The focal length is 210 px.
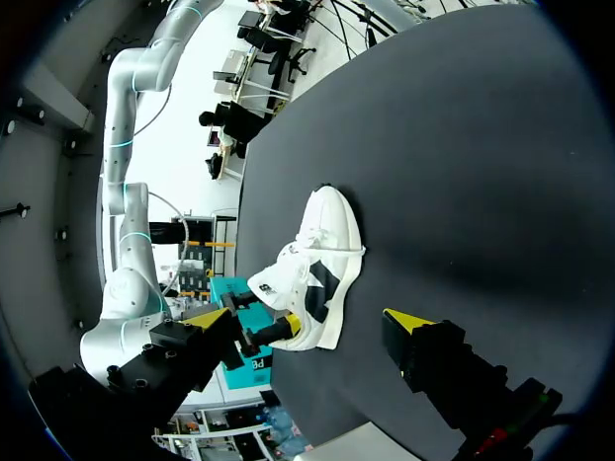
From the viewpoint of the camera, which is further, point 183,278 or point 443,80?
point 183,278

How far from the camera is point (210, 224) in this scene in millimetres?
2660

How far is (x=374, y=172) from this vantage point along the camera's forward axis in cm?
29.3

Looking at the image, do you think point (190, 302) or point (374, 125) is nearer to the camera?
point (374, 125)

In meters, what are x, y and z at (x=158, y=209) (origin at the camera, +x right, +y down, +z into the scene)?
(-2.269, -0.328, 2.592)

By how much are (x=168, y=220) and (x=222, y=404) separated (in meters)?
2.855

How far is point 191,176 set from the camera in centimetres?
275.8

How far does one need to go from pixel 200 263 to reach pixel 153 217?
3.452 ft

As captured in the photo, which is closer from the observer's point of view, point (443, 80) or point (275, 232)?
point (443, 80)

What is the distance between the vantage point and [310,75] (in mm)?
2102

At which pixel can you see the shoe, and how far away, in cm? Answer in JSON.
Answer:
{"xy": [324, 253], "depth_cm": 28.3}

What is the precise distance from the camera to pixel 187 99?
250.3 centimetres

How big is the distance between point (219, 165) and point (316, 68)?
1.843 metres

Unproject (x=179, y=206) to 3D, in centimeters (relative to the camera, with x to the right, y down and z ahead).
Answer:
(-194.7, -36.9, 274.1)

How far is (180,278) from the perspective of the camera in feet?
8.400

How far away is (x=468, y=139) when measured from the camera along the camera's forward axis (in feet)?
0.539

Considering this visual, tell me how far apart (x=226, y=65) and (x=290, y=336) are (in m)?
4.191

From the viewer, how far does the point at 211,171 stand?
2.710 meters
